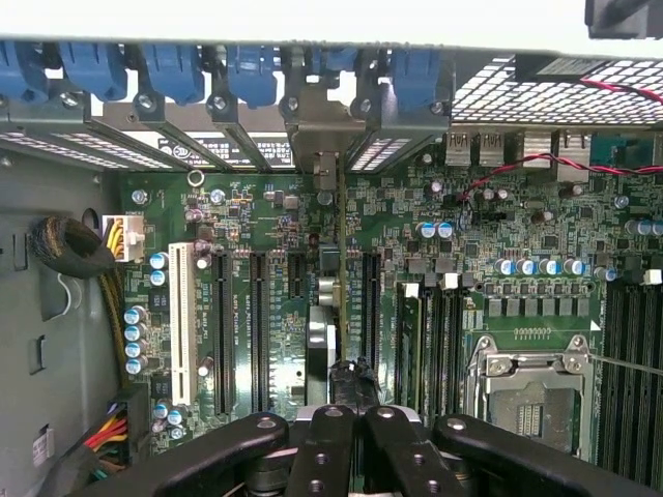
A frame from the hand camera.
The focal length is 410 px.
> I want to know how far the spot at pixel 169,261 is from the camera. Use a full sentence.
From the viewpoint of this photo, the spot at pixel 169,261 is 8 inches away.
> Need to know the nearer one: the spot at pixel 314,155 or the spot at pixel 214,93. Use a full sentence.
Between the spot at pixel 214,93 and the spot at pixel 314,155, the nearer to the camera turns out to be the spot at pixel 214,93.
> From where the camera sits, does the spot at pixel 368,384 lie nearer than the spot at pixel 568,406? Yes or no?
Yes.
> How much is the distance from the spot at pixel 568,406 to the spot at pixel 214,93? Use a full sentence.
The spot at pixel 214,93 lies at a distance from the spot at pixel 568,406 of about 10 inches.
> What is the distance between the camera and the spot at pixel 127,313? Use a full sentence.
The depth of the spot at pixel 127,313 is 8 inches.
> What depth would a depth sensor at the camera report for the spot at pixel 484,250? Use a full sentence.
From where the picture was taken, the spot at pixel 484,250 is about 9 inches away.
